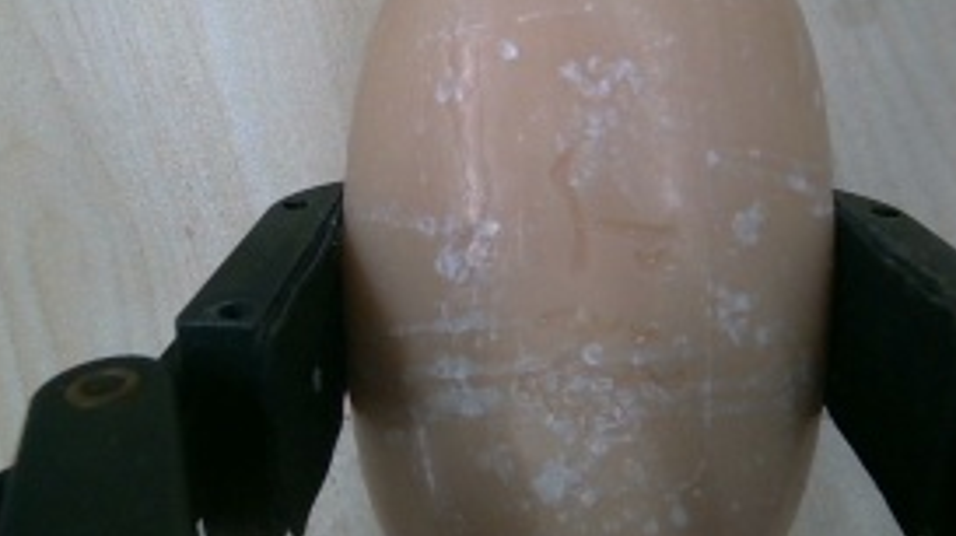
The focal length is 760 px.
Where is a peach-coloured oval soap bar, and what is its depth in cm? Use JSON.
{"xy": [590, 225], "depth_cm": 6.9}
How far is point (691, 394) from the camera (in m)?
0.07
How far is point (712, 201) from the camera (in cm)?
7.1
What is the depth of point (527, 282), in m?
0.07
